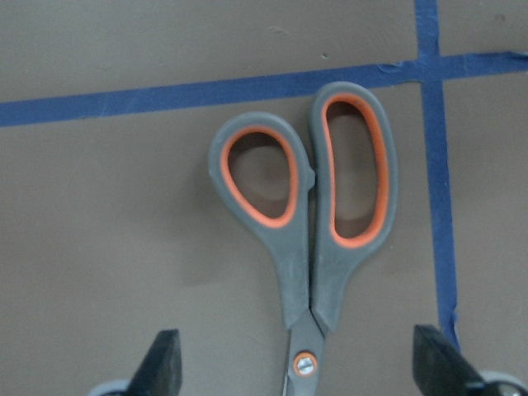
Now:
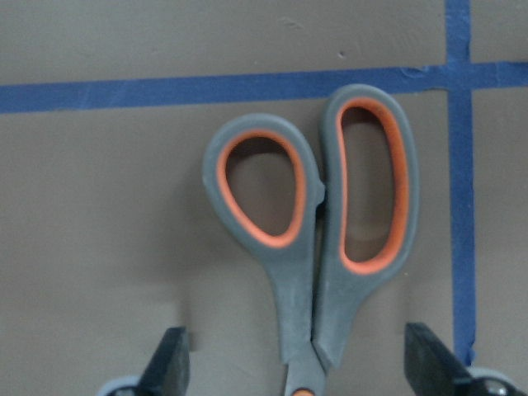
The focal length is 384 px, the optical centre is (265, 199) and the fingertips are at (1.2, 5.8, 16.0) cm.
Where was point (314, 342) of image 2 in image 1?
[312, 309]
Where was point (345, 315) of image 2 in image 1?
[338, 284]
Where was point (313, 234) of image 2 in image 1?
[307, 215]
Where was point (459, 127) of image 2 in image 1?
[433, 114]
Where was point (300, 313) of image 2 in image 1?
[299, 283]
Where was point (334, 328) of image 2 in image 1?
[329, 296]
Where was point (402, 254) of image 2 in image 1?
[385, 229]
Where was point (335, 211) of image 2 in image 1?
[325, 194]
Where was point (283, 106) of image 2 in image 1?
[275, 104]
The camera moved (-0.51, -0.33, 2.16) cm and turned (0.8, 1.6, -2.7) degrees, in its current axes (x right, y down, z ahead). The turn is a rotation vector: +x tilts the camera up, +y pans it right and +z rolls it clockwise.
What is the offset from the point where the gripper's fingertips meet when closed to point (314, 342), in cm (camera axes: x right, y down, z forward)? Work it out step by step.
Same point in image 1: (312, 309)
Lens distortion: small
Corrected for the turn = (312, 309) rotated by (-0.8, -1.6, 2.7) degrees = (296, 316)
Disparity in y = 316 - 342 = -26 px
Pixels from centre = 316 - 199 = 117 px
Depth = (focal length * move down - pixels from centre * move ahead) / disparity = (384 * (-0.33) - 117 * 2.16) / (-26) = (-126.72 - 252.72) / (-26) = -379.44 / (-26) = 14.6 cm
Right of the camera = (x - centre x) * depth / focal length = (314 - 265) * 14.6 / 384 = 1.9 cm
Down from the camera = (y - centre y) * depth / focal length = (342 - 199) * 14.6 / 384 = 5.4 cm
Offset = (right, down, depth) - fingertips = (1.9, 5.4, 14.6) - (1.2, 5.8, 16.0) = (0.7, -0.4, -1.4) cm
Between the fingers? yes
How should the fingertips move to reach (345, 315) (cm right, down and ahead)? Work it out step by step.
Same point in image 1: (338, 284)
Lens distortion: small
Corrected for the turn = (338, 284) rotated by (-0.8, -1.6, 2.7) degrees = (323, 292)
Disparity in y = 292 - 315 = -23 px
Pixels from centre = 292 - 199 = 93 px
Depth = (focal length * move down - pixels from centre * move ahead) / disparity = (384 * (-0.33) - 93 * 2.16) / (-23) = (-126.72 - 200.88) / (-23) = -327.6 / (-23) = 14.2 cm
Right of the camera = (x - centre x) * depth / focal length = (345 - 265) * 14.2 / 384 = 3.0 cm
Down from the camera = (y - centre y) * depth / focal length = (315 - 199) * 14.2 / 384 = 4.3 cm
Offset = (right, down, depth) - fingertips = (3.0, 4.3, 14.2) - (1.2, 5.8, 16.0) = (1.8, -1.5, -1.8) cm
Between the fingers? maybe
